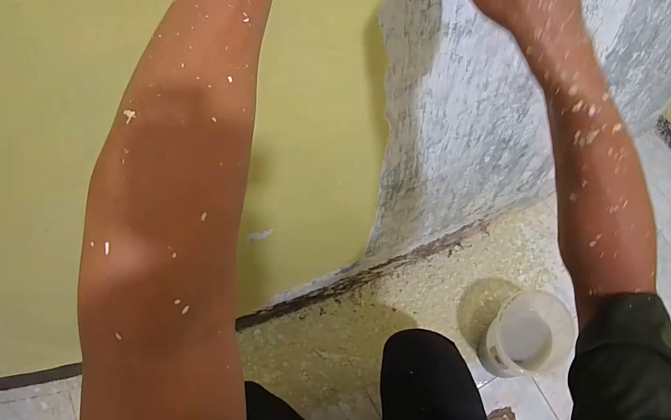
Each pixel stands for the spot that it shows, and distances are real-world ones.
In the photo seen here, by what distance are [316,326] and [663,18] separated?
3.877 ft

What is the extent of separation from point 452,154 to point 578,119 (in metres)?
0.458

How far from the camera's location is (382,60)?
1.361 ft

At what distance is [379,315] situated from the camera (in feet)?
3.258

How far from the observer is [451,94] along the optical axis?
1.703 ft

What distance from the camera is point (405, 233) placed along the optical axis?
2.834 ft

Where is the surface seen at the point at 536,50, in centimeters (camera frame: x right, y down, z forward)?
(12.2, -9.2, 19.9)

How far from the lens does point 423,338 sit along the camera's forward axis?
28.25 inches

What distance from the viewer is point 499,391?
2.869ft

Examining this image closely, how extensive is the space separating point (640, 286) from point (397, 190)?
1.558 ft

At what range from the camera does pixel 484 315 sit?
0.973 metres

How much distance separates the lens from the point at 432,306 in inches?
39.55

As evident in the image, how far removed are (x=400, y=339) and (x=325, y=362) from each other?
0.928 ft

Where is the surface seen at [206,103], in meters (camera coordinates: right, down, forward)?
(-0.061, -0.049, 0.172)

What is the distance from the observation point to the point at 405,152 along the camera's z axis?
1.932ft

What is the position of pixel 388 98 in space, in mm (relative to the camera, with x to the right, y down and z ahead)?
(66, -138, 473)

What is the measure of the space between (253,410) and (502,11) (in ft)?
3.239

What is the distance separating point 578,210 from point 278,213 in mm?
440
